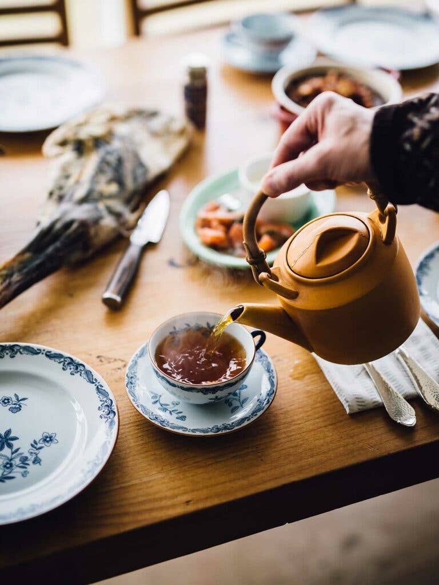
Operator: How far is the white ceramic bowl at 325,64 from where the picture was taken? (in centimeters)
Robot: 128.2
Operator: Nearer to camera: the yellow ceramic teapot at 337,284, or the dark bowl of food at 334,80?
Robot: yellow ceramic teapot
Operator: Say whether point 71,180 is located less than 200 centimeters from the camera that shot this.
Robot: Yes.
